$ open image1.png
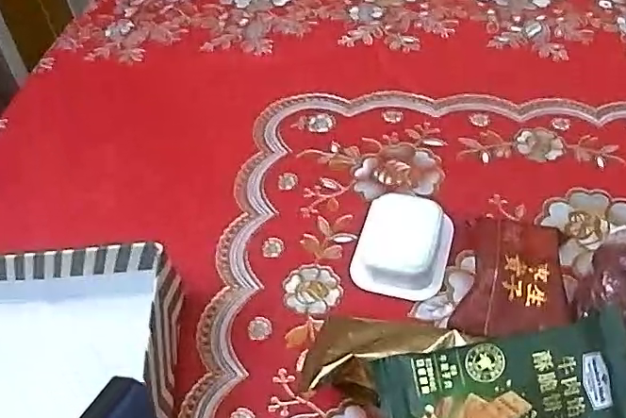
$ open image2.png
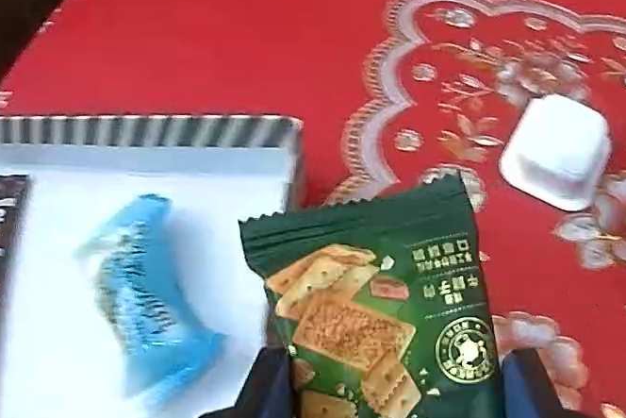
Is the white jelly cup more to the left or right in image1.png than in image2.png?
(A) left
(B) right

A

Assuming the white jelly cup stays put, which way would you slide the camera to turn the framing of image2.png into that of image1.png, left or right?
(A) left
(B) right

B

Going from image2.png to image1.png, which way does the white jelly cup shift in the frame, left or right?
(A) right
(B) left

B

